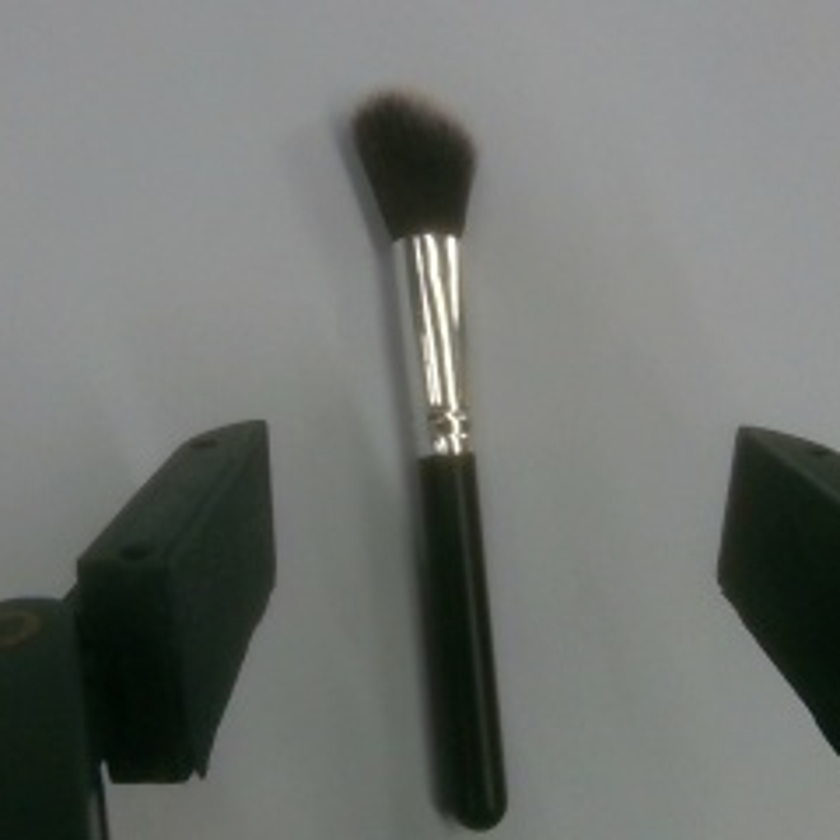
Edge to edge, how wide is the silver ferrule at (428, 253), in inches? approx. 0.5in
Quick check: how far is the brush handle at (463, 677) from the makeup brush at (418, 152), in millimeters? approx. 110mm
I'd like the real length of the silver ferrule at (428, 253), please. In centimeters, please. approx. 4.7cm
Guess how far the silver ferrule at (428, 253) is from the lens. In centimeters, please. approx. 16.3cm
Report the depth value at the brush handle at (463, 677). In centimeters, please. approx. 15.4cm
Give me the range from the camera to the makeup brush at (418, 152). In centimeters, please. approx. 16.2cm
